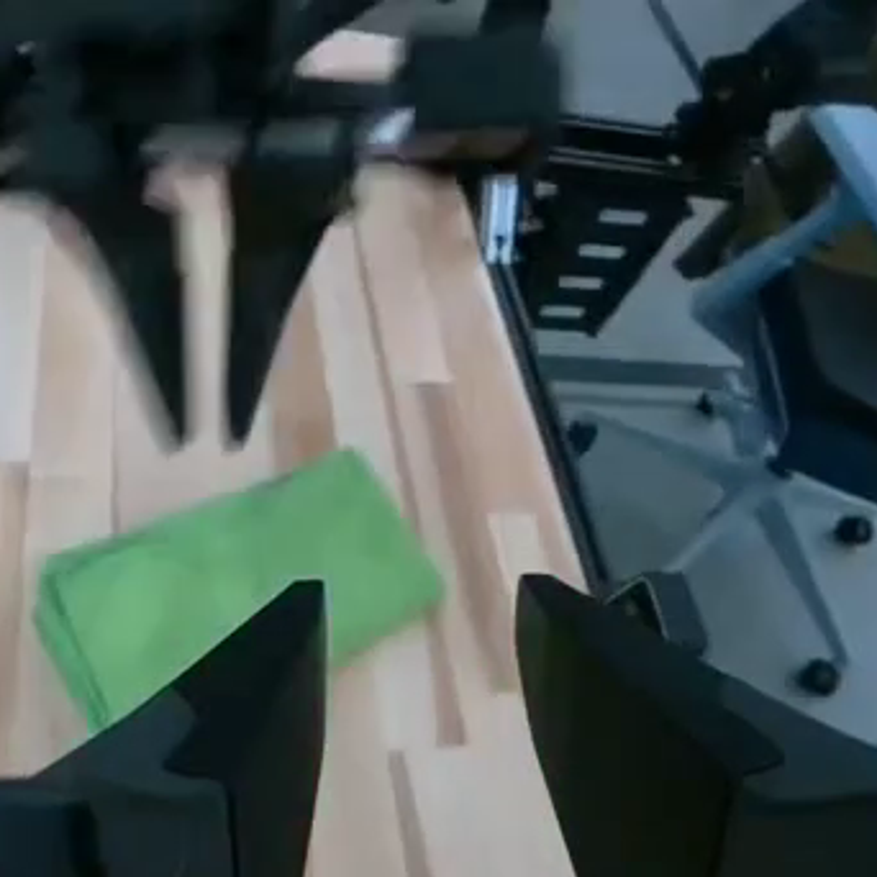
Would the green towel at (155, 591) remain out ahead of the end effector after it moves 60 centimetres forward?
Nope.

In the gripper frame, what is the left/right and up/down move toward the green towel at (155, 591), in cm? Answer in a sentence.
In the gripper's own frame, pointing the fingers straight at the green towel at (155, 591) calls for a shift of 10.7 centimetres to the left and 15.0 centimetres down.

